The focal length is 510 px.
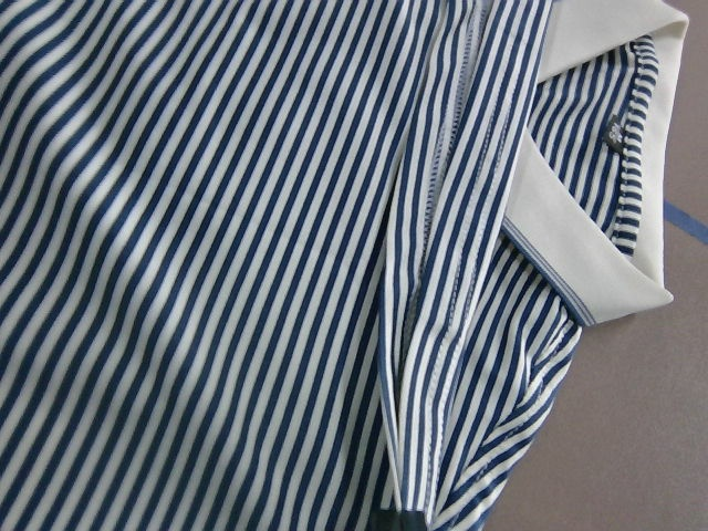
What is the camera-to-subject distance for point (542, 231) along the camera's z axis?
0.701 feet

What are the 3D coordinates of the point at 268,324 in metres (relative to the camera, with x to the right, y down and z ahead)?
(-0.031, 0.022, 0.182)

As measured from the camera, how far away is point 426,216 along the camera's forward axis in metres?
0.20

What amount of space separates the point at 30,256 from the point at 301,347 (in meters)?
0.10

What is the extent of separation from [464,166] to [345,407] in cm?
10.7

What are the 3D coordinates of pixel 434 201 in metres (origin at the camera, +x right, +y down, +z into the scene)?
(0.031, -0.025, 0.203)

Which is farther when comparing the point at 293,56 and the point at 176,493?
the point at 293,56

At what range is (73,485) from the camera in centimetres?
15.8

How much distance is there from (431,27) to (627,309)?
0.487 feet

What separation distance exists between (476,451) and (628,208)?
12.8 cm

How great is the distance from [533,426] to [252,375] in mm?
109

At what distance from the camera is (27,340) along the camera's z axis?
0.16m

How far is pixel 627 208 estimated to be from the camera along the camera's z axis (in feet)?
0.75

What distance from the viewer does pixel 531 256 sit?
209 mm

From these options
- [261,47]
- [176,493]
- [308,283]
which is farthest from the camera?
[261,47]

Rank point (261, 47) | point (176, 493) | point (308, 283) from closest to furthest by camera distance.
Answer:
1. point (176, 493)
2. point (308, 283)
3. point (261, 47)

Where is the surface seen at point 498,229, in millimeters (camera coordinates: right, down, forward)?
(58, -14, 206)

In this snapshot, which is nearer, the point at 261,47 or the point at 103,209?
the point at 103,209

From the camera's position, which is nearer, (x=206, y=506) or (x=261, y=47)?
(x=206, y=506)

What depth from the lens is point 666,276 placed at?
0.804ft

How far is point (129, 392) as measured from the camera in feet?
0.55

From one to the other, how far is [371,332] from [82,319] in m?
0.10

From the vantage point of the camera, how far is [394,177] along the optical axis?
0.677 ft
